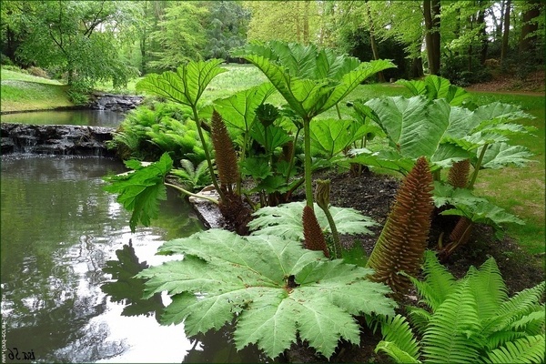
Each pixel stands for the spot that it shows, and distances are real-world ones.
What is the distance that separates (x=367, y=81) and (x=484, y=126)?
19091mm

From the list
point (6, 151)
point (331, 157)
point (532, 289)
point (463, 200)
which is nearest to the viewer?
point (532, 289)

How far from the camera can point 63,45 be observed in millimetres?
20906

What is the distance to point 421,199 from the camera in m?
1.84

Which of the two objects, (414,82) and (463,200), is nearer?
(463,200)

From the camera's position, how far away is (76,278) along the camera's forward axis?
3.68 meters

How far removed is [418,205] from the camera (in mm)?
1858

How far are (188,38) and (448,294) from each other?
30.1 metres

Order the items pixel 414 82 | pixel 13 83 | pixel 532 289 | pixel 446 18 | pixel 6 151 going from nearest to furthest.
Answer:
pixel 532 289 < pixel 414 82 < pixel 6 151 < pixel 446 18 < pixel 13 83

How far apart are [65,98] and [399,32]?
16.7 meters

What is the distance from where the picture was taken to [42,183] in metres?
7.53

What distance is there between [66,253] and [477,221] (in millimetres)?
3965

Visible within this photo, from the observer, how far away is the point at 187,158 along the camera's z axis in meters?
7.93

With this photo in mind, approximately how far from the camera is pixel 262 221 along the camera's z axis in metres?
2.60

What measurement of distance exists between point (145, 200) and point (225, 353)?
1593 mm

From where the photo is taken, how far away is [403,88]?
1545 centimetres

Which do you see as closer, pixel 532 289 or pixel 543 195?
pixel 532 289

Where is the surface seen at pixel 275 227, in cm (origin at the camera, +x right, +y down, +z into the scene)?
(1, 29, 246)

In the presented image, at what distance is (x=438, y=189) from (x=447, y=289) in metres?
0.75

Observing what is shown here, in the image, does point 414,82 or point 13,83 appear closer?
point 414,82

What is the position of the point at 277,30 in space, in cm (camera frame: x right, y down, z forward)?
(23, -844, 2197)

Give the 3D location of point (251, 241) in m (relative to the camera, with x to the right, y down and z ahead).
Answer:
(-0.12, 0.34, 2.22)

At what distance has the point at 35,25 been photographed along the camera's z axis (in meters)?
19.5
